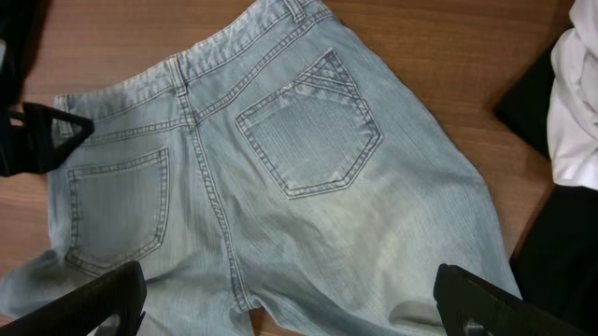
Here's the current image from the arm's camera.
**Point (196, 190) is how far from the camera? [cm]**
About 32.9 cm from the camera.

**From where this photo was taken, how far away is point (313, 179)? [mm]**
313 mm.

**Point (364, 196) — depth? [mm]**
Approximately 303 mm.

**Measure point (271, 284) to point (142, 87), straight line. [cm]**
It's about 27.5 cm.

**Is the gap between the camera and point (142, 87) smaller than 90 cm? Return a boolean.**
True

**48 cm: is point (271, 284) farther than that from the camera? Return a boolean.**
False

